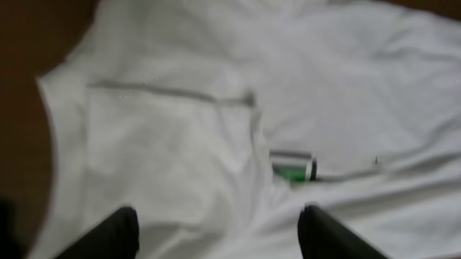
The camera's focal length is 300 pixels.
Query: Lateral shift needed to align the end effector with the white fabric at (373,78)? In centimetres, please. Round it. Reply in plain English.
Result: 18cm to the right, roughly.
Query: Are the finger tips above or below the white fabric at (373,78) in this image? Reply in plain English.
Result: In the image, the finger tips are below the white fabric at (373,78).
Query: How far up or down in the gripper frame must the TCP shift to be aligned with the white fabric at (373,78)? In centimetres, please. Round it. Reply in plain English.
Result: Move 4cm down.
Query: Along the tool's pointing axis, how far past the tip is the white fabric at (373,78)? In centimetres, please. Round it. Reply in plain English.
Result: I'd say 26cm.
